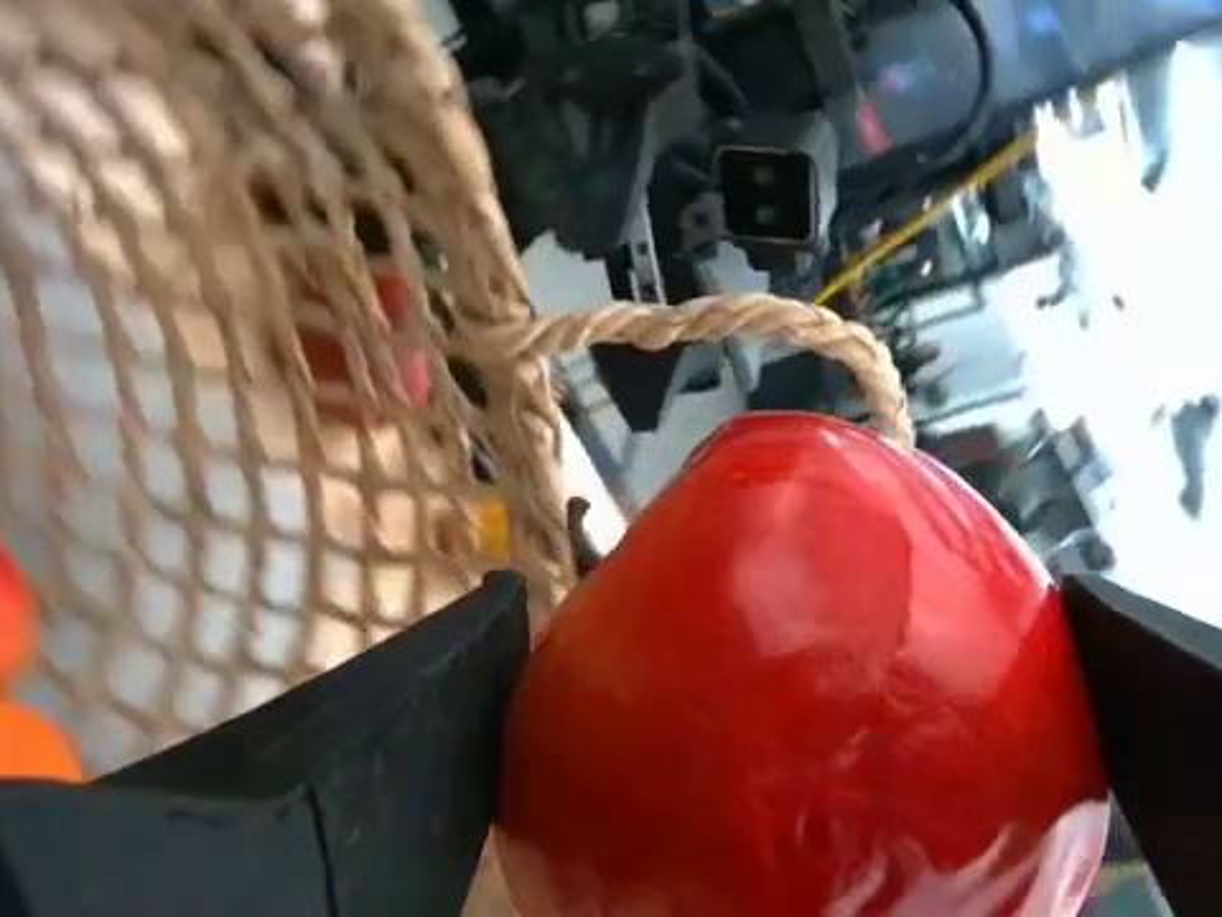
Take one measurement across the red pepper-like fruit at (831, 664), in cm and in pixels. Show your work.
Real size ≈ 6.1 cm
Edge pixels: (528, 664), (1075, 664)
Size in pixels = 1075 − 528 = 547 px
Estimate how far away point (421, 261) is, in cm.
24.3
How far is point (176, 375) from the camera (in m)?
0.303
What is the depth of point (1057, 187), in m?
4.050
